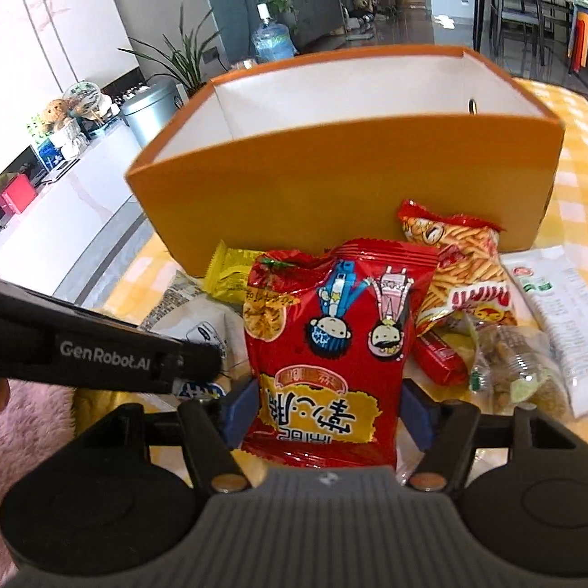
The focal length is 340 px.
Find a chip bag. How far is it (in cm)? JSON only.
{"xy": [328, 325], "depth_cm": 12.3}
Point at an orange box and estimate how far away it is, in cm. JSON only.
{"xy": [305, 152], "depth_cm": 18.8}
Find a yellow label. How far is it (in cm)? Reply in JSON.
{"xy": [305, 413], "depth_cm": 13.0}
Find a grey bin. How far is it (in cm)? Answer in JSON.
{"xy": [147, 113], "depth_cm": 101.2}
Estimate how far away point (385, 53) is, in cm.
28.9
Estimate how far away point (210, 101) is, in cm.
30.1
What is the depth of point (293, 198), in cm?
21.6
